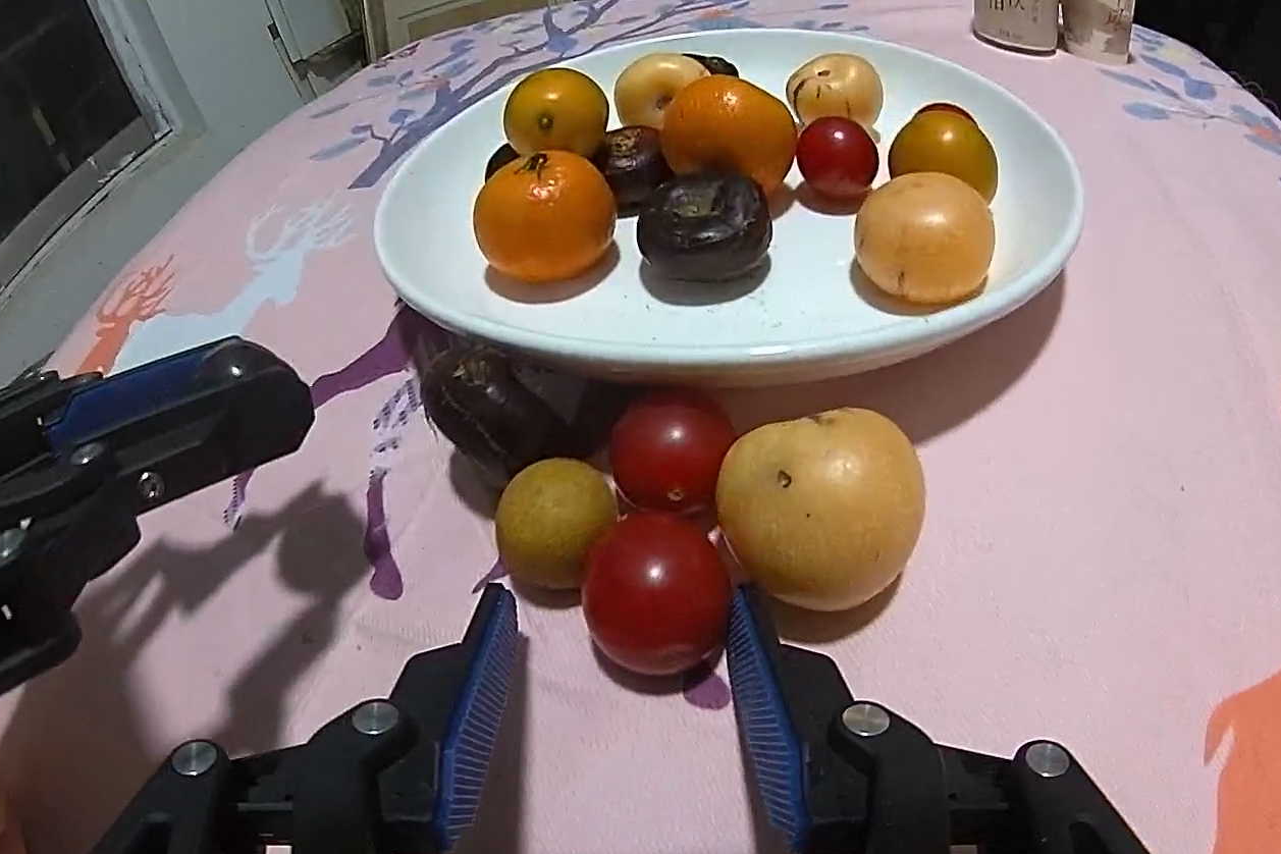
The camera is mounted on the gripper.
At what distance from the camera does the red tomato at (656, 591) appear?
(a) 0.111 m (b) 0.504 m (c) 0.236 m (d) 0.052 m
(a)
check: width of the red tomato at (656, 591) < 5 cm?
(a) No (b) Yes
(b)
